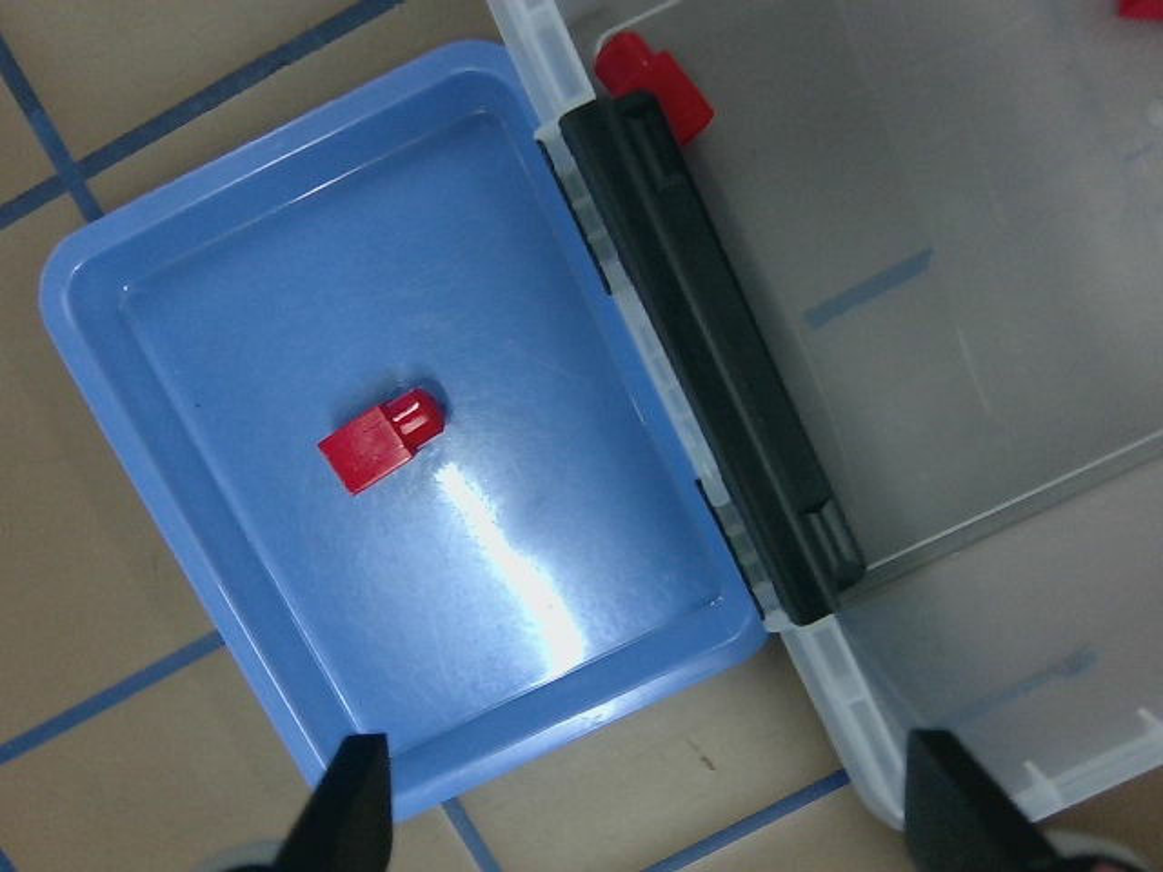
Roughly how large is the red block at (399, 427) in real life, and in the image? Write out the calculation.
True span ≈ 5.9 cm
Opposite edges: (334, 471), (436, 403)
Span in pixels = sqrt((436 - 334)^2 + (471 - 403)^2) = 123 px
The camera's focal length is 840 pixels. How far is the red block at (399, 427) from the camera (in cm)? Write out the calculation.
Distance = focal length * true span / span in pixels = 840 * 5.9 / 123 = 40.3 cm
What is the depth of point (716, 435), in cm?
26.7
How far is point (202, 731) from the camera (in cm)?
46.0
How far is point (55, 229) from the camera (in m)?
0.42
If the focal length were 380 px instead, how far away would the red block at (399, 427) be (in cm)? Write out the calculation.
Distance = focal length * true span / span in pixels = 380 * 5.9 / 123 = 18.2 cm
